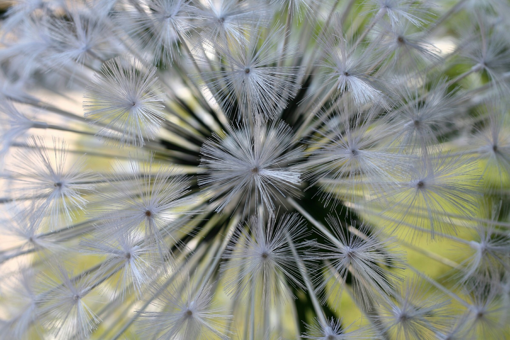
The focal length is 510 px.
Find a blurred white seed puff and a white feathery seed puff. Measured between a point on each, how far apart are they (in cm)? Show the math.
Blurred white seed puff: at (252, 74), depth ~ 11.1 cm
White feathery seed puff: at (250, 167), depth ~ 10.8 cm
Offset across the image ~ 2.0 cm
Depth offset = 11.1 - 10.8 = 0.3 cm
Total distance = sqrt(offset across the image**2 + depth offset**2) = sqrt(2.0**2 + 0.3**2) = 2.0 cm
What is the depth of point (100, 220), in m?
0.117
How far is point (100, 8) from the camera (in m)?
0.127
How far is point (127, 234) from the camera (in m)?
0.113
